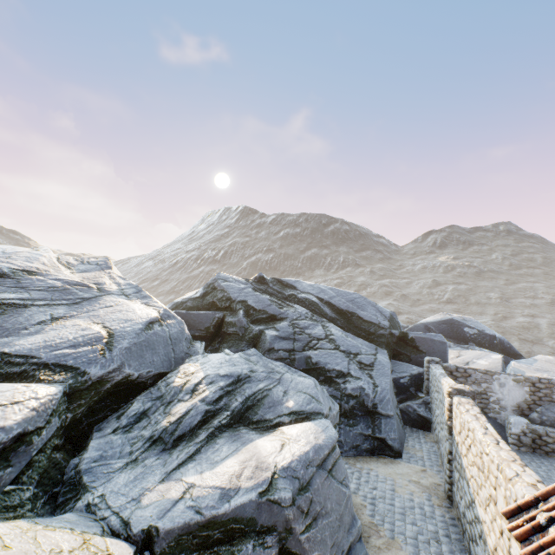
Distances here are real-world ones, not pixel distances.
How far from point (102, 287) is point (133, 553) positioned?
30.6ft

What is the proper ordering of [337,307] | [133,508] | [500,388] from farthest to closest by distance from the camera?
[337,307] → [500,388] → [133,508]

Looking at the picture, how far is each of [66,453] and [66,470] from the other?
371mm

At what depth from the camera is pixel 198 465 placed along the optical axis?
231 inches

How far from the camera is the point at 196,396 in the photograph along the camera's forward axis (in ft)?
25.6

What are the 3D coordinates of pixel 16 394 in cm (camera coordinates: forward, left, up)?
(518, 486, -218)

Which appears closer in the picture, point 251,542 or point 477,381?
point 251,542

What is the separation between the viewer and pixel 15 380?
6.16 metres

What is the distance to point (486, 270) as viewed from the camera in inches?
2931

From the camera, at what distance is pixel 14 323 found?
788 cm

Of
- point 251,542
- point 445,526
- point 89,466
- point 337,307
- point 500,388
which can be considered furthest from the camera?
point 337,307

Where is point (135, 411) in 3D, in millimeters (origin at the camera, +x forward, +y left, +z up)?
(7387, 3774, -3566)

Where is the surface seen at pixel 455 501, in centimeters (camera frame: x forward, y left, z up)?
(750, -481, -606)

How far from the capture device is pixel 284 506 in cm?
489

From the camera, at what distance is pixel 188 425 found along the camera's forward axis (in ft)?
22.3

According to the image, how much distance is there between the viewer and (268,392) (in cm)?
851

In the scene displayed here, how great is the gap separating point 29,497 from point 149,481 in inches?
75.9

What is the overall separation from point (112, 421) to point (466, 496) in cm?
889

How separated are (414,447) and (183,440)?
31.4ft

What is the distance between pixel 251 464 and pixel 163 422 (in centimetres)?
261

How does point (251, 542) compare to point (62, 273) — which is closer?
point (251, 542)

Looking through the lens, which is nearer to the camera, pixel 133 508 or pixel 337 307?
pixel 133 508

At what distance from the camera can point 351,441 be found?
1037 centimetres
